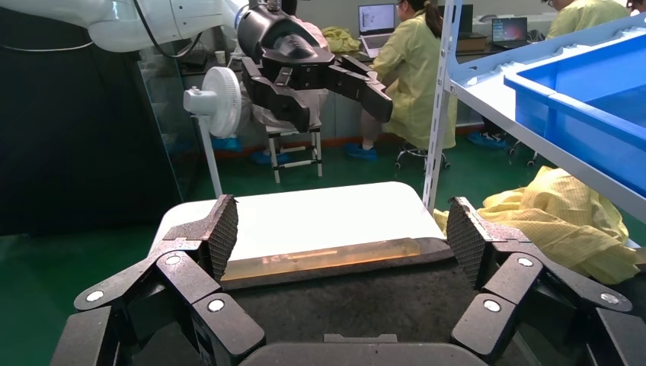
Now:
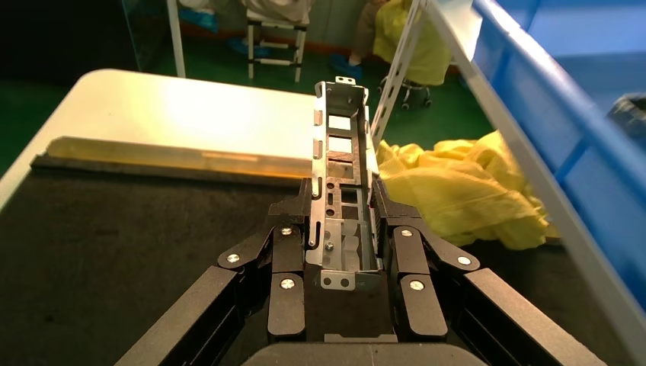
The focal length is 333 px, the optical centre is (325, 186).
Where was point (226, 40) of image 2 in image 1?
[249, 155]
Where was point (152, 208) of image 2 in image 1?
[261, 317]
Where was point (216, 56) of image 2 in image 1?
[243, 171]
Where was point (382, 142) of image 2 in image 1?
[435, 210]
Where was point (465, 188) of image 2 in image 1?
[537, 234]
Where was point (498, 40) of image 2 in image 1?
[540, 103]
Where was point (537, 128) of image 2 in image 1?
[610, 163]
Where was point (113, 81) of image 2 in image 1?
[190, 212]
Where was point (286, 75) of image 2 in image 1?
[310, 173]
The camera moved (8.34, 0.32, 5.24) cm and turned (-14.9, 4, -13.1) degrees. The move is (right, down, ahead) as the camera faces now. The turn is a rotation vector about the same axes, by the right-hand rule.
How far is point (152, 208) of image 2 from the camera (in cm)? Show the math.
In image 1: (261, 317)
Lens distortion: small
With the camera's turn undone = (261, 317) rotated by (14.9, -4, 13.1) degrees = (224, 207)
Disparity in x = 224 - 152 = 72 px
Pixels from centre = 224 - 325 = -101 px
Depth = (focal length · move right - pixels from centre · move ahead) / disparity = (333 · 8.34 - (-101) · 5.24) / 72 = (2777.22 - (-529.24)) / 72 = 3306.46 / 72 = 45.9 cm
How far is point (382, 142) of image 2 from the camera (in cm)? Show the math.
In image 1: (435, 210)
Lens distortion: small
With the camera's turn undone = (435, 210) rotated by (14.9, -4, 13.1) degrees = (412, 145)
Disparity in x = 412 - 382 = 30 px
Pixels from centre = 412 - 325 = 87 px
Depth = (focal length · move right - pixels from centre · move ahead) / disparity = (333 · 8.34 - 87 · 5.24) / 30 = (2777.22 - 455.88) / 30 = 2321.34 / 30 = 77.4 cm
